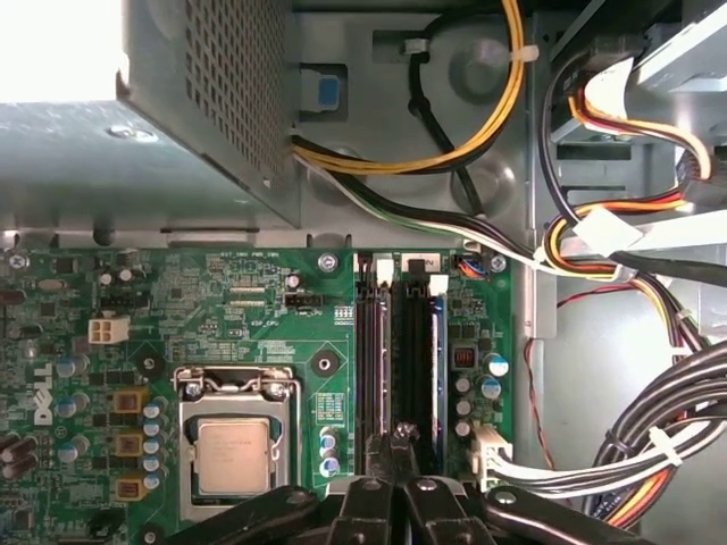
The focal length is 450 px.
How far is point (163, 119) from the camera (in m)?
0.061
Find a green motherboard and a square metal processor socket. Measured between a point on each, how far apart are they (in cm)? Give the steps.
Green motherboard: pixel (177, 383), depth ≈ 18.9 cm
Square metal processor socket: pixel (233, 445), depth ≈ 18.7 cm
Gap in the image plane ≈ 3.5 cm
Depth gap = 18.9 - 18.7 = 0.2 cm
Distance = sqrt(gap in the image plane^2 + depth gap^2) = sqrt(3.5^2 + 0.2^2) = 3.5 cm
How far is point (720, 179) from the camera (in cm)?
11.8
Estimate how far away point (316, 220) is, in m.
0.202
